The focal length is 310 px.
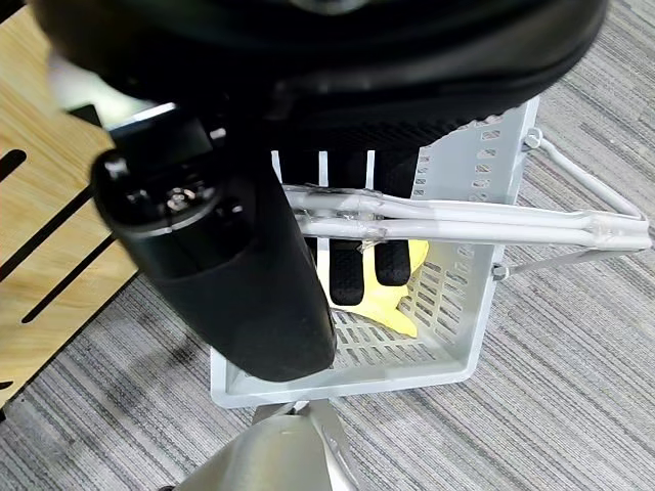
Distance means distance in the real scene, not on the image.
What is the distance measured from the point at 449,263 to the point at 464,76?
1.145 ft

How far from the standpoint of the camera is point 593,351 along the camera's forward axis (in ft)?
2.072

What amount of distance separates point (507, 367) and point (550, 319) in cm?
13.9

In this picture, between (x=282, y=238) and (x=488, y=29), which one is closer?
(x=488, y=29)

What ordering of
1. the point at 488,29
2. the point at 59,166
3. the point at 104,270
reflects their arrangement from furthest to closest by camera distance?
1. the point at 104,270
2. the point at 59,166
3. the point at 488,29

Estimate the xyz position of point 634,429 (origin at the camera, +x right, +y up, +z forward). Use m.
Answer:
(0.612, -0.348, 0.601)

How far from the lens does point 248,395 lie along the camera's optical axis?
0.926ft

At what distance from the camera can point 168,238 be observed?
5.3cm

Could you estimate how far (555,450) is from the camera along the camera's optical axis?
0.590 meters

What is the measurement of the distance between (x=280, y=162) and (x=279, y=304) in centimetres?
6.1

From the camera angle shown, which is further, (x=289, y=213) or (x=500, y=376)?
(x=500, y=376)

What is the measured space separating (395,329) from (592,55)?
0.929 metres

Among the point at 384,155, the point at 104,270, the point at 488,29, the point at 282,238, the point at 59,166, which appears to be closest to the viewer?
the point at 488,29

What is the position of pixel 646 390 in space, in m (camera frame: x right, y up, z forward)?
(0.651, -0.277, 0.617)

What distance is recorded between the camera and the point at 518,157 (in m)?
0.286

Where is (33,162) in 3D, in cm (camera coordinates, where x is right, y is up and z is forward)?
(-28.7, 9.0, 30.3)

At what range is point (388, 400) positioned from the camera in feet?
1.982

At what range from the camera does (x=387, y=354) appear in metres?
0.375

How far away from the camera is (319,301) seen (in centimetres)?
9.3

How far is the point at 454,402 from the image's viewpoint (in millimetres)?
606

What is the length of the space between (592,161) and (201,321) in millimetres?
943

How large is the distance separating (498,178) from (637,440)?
2.275 feet

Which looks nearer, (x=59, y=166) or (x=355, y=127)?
(x=355, y=127)
